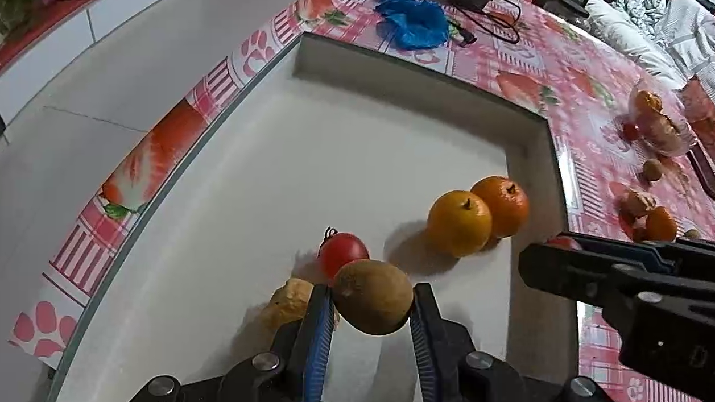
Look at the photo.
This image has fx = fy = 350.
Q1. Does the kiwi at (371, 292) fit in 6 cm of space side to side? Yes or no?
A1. Yes.

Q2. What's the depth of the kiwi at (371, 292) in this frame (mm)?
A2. It's roughly 105 mm from the lens.

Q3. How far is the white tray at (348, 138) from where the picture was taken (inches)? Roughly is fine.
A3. 9 in from the camera.

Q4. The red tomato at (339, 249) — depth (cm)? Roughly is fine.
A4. Approximately 15 cm.

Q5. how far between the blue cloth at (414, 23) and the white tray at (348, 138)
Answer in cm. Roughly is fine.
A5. Approximately 22 cm.

